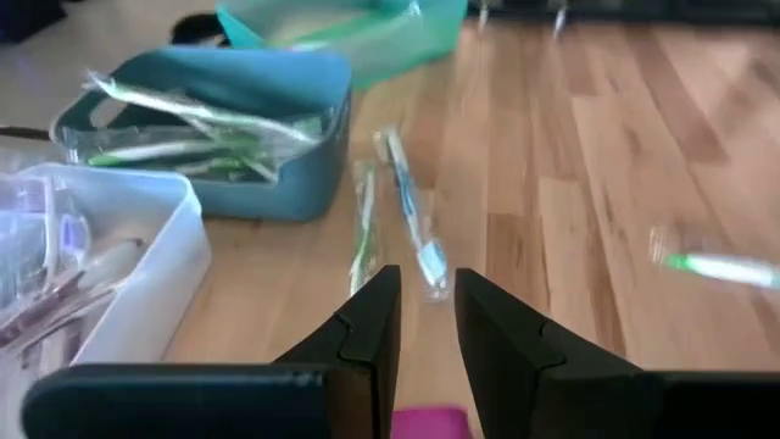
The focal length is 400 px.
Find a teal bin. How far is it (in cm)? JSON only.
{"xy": [391, 34], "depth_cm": 45.5}
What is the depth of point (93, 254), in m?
0.28
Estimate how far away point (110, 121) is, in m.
0.32
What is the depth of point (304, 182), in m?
0.28
